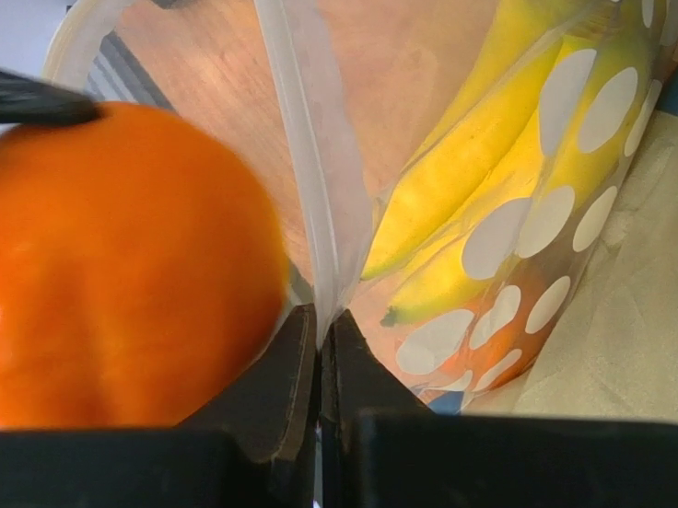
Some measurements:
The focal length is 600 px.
Which of the two, pixel <195, 361> or pixel <367, 374>, is further from the camera?

Pixel <195, 361>

Along the viewing direction, how far away is pixel <5, 416>?

10.6 cm

Tell me the depth offset from pixel <636, 262> to pixel <258, 48>.

25.1 cm

Calculate the distance from pixel <636, 262> to pixel <258, 48>.

34.5 cm

How far away does pixel <7, 339> sit from the point where this was shot?

10.4 cm

